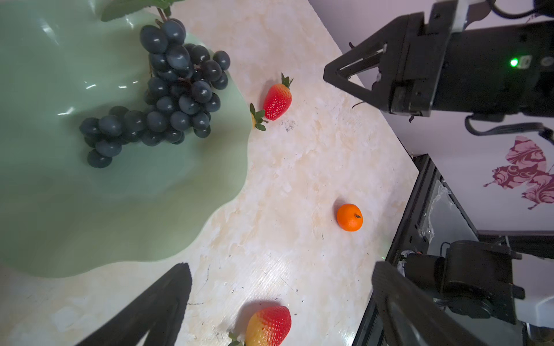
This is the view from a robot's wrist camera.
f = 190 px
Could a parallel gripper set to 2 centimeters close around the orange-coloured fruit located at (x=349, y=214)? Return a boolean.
False
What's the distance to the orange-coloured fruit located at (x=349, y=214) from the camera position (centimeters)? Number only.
31.4
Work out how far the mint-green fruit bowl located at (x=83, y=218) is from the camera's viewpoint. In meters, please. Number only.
0.168
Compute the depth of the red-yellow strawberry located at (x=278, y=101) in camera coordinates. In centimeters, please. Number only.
29.7
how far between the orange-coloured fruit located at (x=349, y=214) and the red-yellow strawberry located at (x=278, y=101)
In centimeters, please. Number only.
20.2
